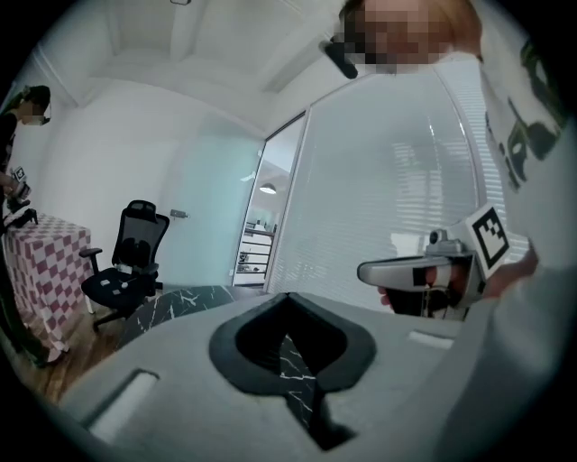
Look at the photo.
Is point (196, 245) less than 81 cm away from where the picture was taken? no
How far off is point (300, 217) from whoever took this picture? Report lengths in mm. approximately 938 mm
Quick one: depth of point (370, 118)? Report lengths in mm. approximately 623 mm
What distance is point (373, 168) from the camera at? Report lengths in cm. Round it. approximately 60 cm
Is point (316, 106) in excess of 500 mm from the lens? yes
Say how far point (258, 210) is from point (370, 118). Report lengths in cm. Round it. approximately 214 cm
